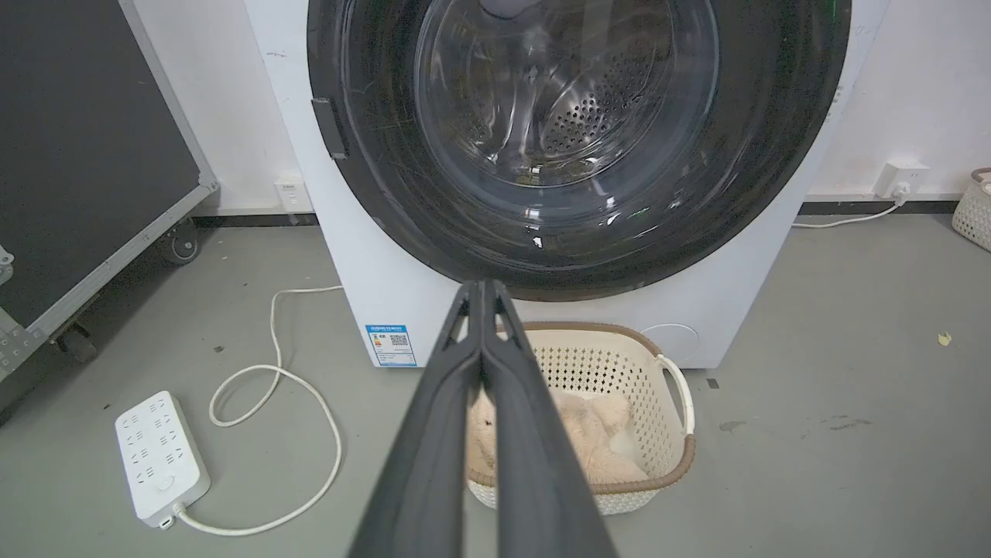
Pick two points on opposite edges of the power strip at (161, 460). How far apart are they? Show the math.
Physical size ≈ 10.8 cm
Opposite edges: (126, 474), (196, 447)
Apparent size = sqrt((196 - 126)^2 + (474 - 447)^2) = 75 px
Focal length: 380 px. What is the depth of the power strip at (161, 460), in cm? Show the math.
Depth = focal length * physical size / apparent size = 380 * 10.8 / 75 = 54.7 cm
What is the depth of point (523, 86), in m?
0.42
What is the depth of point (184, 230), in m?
1.04
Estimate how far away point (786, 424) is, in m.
0.59
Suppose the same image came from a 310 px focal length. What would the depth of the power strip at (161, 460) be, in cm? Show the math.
Depth = focal length * physical size / apparent size = 310 * 10.8 / 75 = 44.6 cm
